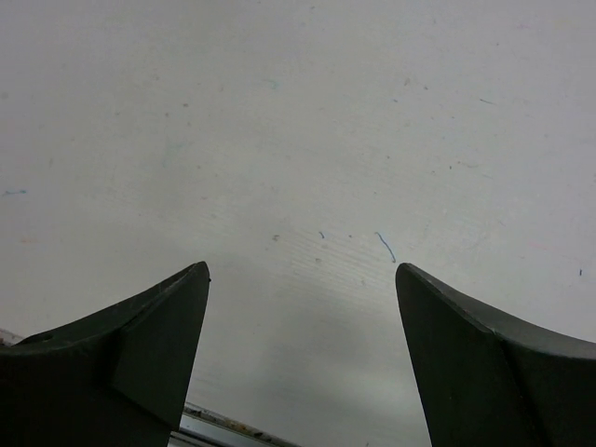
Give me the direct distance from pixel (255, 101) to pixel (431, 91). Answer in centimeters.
Around 13.6 cm, point to point.

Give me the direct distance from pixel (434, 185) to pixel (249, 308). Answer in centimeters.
Around 15.5 cm, point to point.

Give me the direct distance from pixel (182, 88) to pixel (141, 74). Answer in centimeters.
Around 3.5 cm, point to point.

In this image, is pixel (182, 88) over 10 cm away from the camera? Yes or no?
Yes.

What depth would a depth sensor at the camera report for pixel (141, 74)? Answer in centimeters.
27.9 cm, roughly.

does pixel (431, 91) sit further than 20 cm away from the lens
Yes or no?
Yes.

